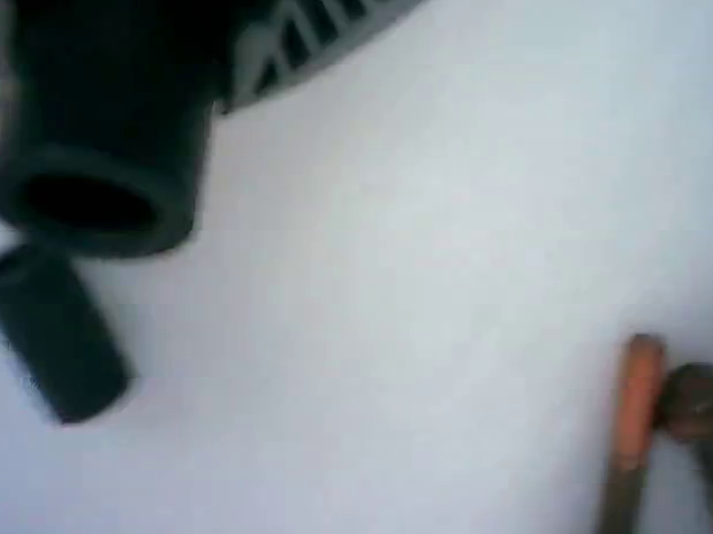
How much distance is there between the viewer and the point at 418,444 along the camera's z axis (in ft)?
0.685

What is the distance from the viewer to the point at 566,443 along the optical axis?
0.203m

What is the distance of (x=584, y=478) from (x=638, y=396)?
0.038 m

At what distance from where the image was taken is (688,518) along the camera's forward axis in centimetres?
18.9

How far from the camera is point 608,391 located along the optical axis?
210 millimetres

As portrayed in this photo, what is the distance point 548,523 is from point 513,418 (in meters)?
0.039

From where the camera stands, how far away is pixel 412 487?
0.663 feet

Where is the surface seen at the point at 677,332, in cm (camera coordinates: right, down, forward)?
(13.5, 2.7, 21.5)

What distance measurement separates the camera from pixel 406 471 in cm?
20.5

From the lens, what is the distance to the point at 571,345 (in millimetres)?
219

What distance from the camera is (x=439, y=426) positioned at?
21.1 centimetres

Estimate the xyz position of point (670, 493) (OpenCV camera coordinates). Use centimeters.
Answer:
(11.9, 8.6, 19.4)

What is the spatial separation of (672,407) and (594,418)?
0.028 m

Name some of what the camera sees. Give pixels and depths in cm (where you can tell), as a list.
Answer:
- loose bolt (630,439): 19.4 cm
- black sleeve (100,145)

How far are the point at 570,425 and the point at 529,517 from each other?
39mm
